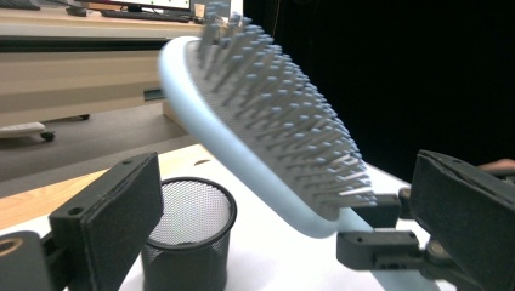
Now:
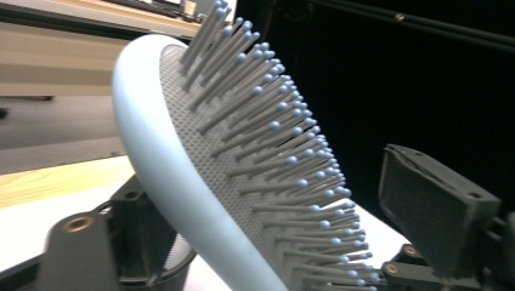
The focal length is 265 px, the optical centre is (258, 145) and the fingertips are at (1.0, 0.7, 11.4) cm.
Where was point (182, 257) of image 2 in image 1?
[223, 224]
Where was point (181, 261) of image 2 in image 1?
[222, 227]
